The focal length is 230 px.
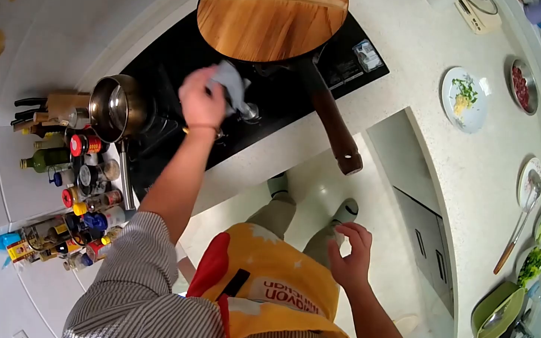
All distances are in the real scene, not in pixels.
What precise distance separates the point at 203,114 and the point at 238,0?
242 millimetres

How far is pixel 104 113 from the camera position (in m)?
0.490

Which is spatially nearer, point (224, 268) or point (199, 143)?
point (199, 143)

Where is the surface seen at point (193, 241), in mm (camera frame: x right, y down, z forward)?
(-564, 531, 1560)

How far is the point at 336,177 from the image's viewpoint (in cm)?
131.5

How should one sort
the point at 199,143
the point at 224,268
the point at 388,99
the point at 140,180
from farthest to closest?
1. the point at 140,180
2. the point at 224,268
3. the point at 388,99
4. the point at 199,143

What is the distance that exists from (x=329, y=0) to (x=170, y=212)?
18.41 inches

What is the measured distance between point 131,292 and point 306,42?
0.446 meters

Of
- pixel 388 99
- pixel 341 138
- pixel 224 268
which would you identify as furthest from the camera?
pixel 224 268

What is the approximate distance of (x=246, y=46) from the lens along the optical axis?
0.355m

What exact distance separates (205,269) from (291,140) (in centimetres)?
42.3

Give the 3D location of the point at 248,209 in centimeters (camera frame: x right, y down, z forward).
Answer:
(-13.7, 24.9, 141.1)

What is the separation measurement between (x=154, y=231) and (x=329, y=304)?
52.6cm

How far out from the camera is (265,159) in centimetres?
53.9

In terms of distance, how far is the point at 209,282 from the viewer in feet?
1.794

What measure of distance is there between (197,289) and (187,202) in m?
0.290

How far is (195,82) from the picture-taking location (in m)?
0.420

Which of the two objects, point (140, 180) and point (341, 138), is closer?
point (341, 138)

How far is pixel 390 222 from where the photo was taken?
1.308 meters

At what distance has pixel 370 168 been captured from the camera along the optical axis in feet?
4.372

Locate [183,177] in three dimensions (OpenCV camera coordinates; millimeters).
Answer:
(-152, 15, 385)

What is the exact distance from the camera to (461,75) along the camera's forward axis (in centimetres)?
43.1
